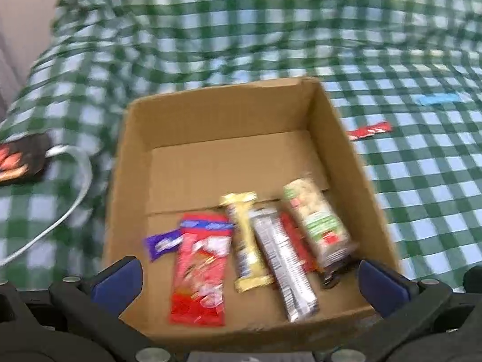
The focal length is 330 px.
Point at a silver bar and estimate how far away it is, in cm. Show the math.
Location: (284, 261)
Endpoints: (270, 267), (298, 256)
Span in the image = √((298 − 270)² + (267 − 256)²) = 30 px
Actual span ≈ 3.4 cm
Distance from the camera = focal length × actual span / span in the image = 330 × 3.4 / 30 = 37.4 cm
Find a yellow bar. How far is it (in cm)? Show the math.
Location: (247, 241)
Endpoints: (237, 193), (255, 288)
Span in the image = √((255 − 237)² + (288 − 193)²) = 97 px
Actual span ≈ 11.9 cm
Distance from the camera = focal length × actual span / span in the image = 330 × 11.9 / 97 = 40.5 cm
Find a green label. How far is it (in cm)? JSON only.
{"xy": [318, 227], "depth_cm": 37.3}
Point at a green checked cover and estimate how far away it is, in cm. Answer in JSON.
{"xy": [441, 171], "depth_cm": 49.7}
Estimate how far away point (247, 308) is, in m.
0.361
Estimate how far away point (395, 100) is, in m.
0.612
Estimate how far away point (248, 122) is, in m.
0.516
